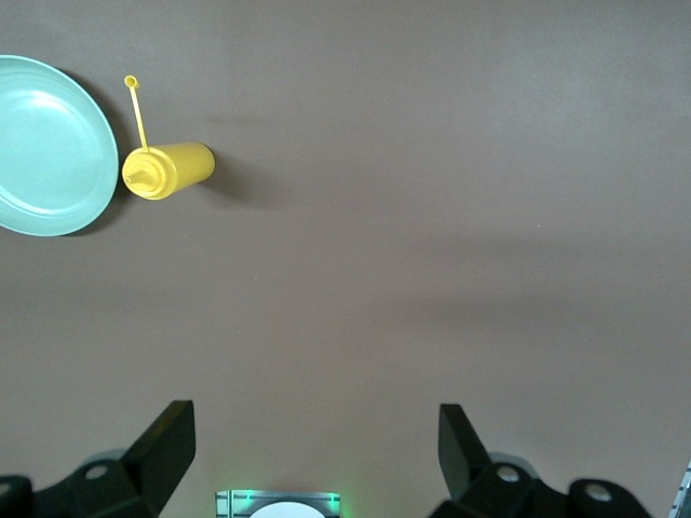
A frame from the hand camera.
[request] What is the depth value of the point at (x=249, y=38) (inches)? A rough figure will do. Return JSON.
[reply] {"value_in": 19}
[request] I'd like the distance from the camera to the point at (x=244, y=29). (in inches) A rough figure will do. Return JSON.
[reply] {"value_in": 18}
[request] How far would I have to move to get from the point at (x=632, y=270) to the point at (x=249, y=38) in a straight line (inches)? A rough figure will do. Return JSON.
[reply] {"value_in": 23}
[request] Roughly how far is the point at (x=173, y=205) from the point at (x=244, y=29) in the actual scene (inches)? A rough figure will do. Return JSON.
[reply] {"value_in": 9}
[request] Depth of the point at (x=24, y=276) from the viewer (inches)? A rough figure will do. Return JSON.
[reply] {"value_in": 21}
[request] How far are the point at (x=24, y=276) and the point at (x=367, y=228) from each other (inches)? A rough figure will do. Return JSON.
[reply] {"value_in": 18}
